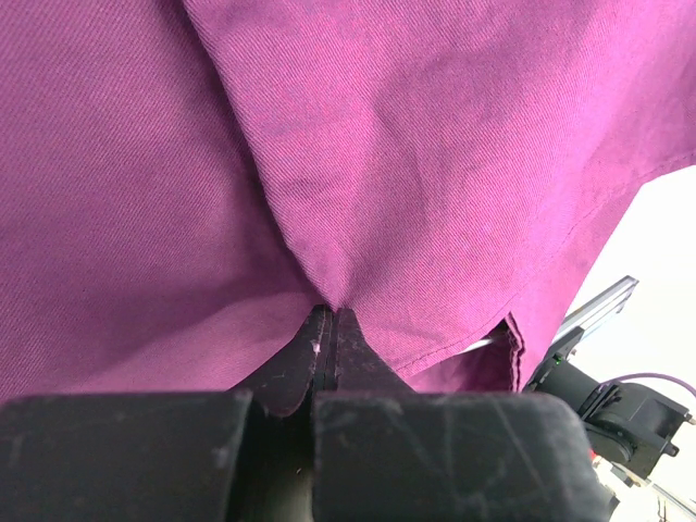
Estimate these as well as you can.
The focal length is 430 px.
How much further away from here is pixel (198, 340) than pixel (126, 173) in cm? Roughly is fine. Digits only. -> 4
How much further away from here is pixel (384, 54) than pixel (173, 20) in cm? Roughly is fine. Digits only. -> 3
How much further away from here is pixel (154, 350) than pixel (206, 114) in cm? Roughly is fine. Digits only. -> 3
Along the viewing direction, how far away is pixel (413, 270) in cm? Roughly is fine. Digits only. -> 16
